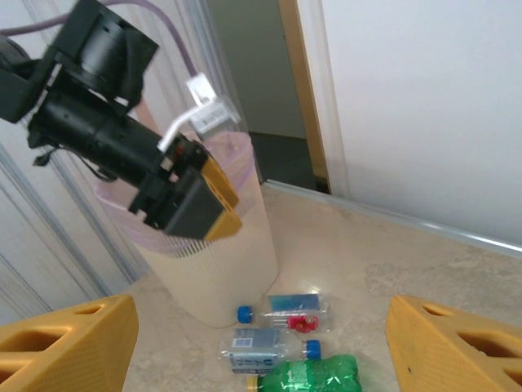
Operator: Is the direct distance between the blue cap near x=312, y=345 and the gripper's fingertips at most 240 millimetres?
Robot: Nope.
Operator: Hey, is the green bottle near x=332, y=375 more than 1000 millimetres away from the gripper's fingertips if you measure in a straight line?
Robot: Nope.
